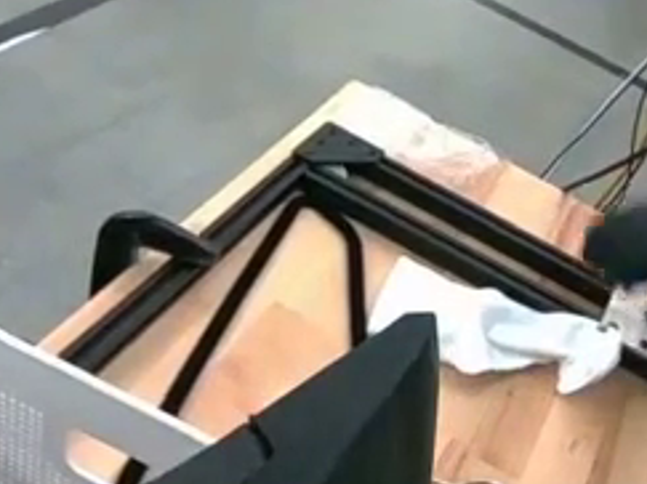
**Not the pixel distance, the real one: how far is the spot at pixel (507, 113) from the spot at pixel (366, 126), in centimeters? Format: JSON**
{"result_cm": 165.2}

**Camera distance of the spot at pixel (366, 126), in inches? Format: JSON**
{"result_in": 33.2}

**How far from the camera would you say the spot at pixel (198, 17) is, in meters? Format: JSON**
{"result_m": 2.441}

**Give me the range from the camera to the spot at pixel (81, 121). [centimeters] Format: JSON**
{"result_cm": 204.7}

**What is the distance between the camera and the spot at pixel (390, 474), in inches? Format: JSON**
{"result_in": 3.3}

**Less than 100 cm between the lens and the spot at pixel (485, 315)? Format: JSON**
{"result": true}

